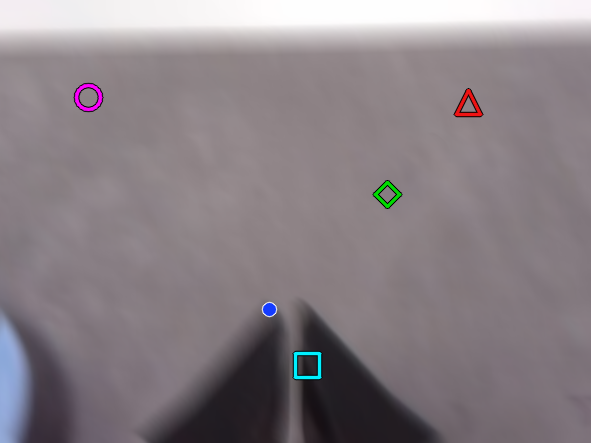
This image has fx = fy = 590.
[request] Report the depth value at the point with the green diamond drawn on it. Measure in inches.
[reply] 15.8 inches
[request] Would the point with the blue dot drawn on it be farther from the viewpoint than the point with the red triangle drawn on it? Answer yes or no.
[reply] no
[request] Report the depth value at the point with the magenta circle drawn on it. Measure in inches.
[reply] 21.2 inches
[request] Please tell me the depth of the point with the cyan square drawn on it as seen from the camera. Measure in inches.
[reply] 3.9 inches
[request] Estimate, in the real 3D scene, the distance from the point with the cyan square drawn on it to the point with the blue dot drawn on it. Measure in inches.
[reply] 8.3 inches
